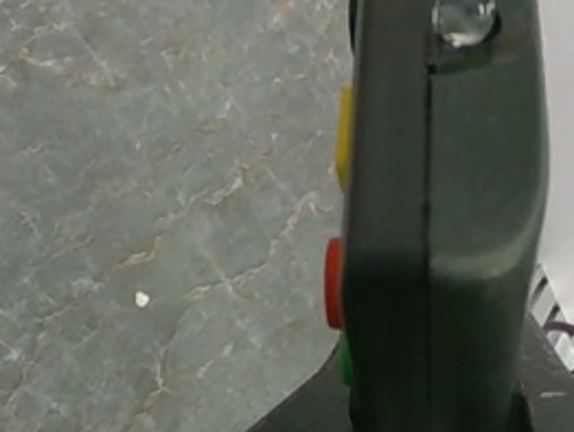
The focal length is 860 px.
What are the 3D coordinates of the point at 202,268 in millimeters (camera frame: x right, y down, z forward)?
(-36, 23, 399)

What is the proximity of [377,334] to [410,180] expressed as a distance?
11mm

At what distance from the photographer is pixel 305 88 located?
54.4cm

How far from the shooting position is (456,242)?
0.052 m

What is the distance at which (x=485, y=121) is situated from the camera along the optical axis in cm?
5.6

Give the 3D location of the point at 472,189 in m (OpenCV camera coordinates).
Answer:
(0.012, -0.002, 0.054)

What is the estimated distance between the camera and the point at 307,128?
0.525 metres

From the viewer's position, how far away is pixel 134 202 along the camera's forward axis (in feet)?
1.247

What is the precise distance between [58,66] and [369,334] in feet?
1.100

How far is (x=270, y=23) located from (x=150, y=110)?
152mm

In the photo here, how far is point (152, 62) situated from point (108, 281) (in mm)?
123

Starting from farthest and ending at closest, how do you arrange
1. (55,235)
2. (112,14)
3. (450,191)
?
(112,14) → (55,235) → (450,191)

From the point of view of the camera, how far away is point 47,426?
0.306 m

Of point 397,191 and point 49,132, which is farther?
point 49,132

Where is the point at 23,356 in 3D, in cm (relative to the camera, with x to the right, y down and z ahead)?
(-8.6, 4.7, 30.9)

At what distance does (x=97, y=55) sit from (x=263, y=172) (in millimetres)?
111

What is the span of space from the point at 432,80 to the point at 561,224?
0.758 metres

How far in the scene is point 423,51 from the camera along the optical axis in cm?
6.0

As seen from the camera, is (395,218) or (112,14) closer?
(395,218)

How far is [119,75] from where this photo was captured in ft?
1.318

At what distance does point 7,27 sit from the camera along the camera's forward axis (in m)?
0.358

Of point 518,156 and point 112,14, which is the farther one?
point 112,14

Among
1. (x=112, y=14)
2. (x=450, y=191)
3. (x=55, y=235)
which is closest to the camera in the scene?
(x=450, y=191)
